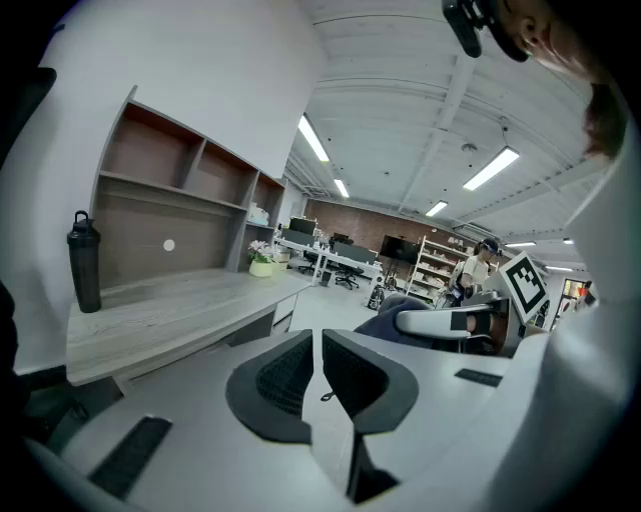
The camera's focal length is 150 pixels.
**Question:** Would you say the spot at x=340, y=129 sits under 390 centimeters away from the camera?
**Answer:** yes

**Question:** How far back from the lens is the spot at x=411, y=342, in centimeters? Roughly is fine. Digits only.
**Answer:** 13

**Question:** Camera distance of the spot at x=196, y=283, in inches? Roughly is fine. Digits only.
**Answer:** 20

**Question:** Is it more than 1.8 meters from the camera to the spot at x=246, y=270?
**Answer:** no

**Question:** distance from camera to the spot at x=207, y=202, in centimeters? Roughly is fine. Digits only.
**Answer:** 58

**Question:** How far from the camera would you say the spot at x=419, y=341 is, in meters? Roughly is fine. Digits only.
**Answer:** 0.13

